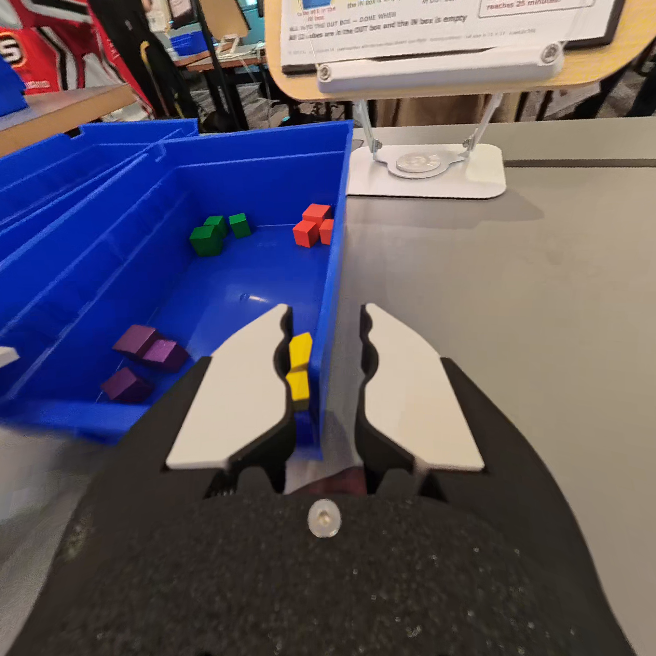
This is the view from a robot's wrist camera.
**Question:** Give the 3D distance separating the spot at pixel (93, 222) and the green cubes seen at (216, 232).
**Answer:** Just about 4.8 inches.

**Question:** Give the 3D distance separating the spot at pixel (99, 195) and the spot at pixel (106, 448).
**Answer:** Just about 8.0 inches.

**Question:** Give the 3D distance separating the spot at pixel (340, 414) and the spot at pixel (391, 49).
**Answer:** Just about 13.1 inches.

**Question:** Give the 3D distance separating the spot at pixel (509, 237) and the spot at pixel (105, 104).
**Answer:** Just about 32.7 inches.

